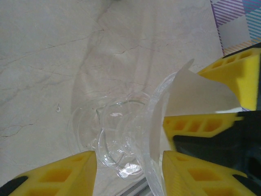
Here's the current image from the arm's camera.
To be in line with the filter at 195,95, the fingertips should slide 0.058 meters to the right.
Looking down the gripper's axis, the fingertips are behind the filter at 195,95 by 0.058 meters.
